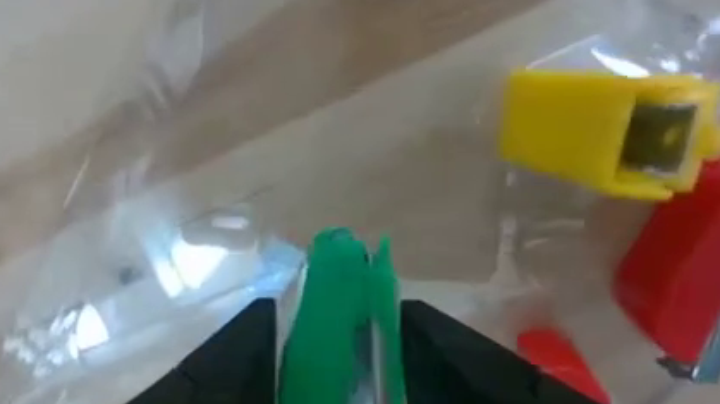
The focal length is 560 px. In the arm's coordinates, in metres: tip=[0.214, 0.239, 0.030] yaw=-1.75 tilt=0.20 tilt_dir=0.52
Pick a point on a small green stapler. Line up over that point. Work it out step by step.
Small green stapler: at (335, 337)
Spot straight below the gripper: (339, 336)
Error right in the picture ≈ -0.001 m
Error up in the picture ≈ 0.003 m
Picture right, in the arm's axes = (cos(yaw), sin(yaw)) = (cos(-1.75), sin(-1.75)) = (-0.178, -0.984)
Picture up, in the arm's axes = (-sin(yaw), cos(yaw)) = (0.984, -0.178)
Move = error right × picture right + error up × picture up = -0.001 × (-0.178, -0.984) + 0.003 × (0.984, -0.178) = (0.003, 0.000) m
Target = tip + move = (0.214, 0.239) + (0.003, 0.000) = (0.217, 0.239) m
Length of the move = √(0.003² + 0.000²) = 0.003 m
Lined up to begin with (within 0.02 m)? 0.003 < 0.02, so yes
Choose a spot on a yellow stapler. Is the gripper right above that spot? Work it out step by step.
Yellow stapler: at (610, 133)
Spot straight below the gripper: (339, 336)
Error right in the picture ≈ 0.041 m
Error up in the picture ≈ 0.039 m
Picture right, in the arm's axes = (cos(yaw), sin(yaw)) = (cos(-1.75), sin(-1.75)) = (-0.178, -0.984)
Picture up, in the arm's axes = (-sin(yaw), cos(yaw)) = (0.984, -0.178)
Move = error right × picture right + error up × picture up = 0.041 × (-0.178, -0.984) + 0.039 × (0.984, -0.178) = (0.031, -0.047) m
Target = tip + move = (0.214, 0.239) + (0.031, -0.047) = (0.245, 0.192) m
Length of the move = √(0.031² + (-0.047)²) = 0.056 m
Lined up (within 0.02 m)? 0.056 ≥ 0.02, so no
